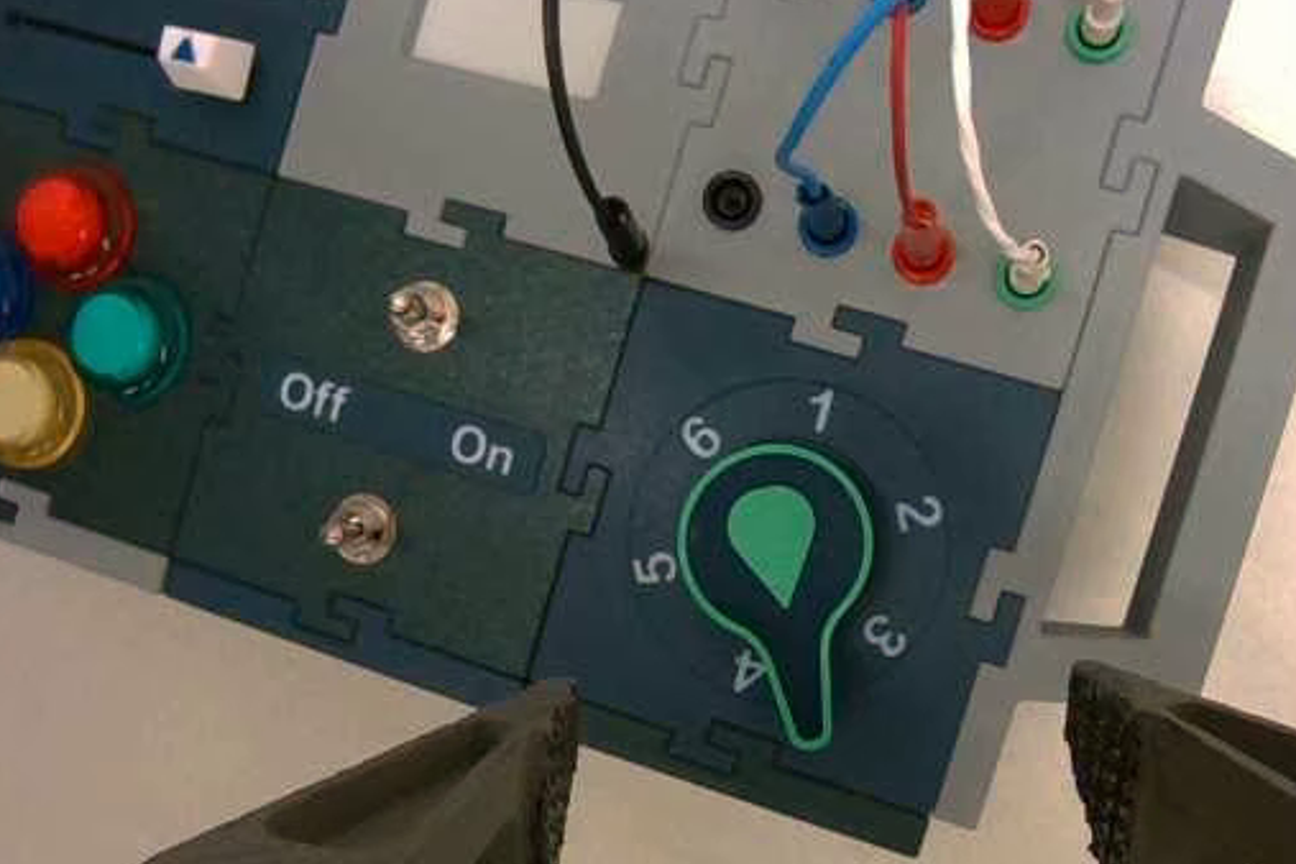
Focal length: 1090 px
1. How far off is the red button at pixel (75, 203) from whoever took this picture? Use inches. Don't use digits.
eleven inches
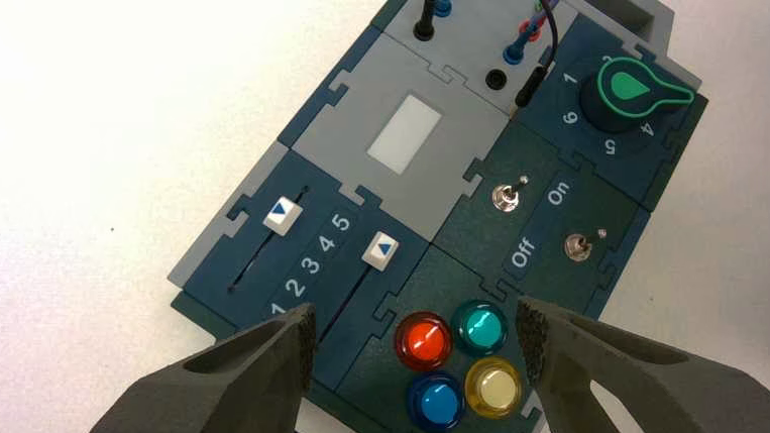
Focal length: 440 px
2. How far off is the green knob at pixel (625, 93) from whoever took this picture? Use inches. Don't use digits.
eleven inches
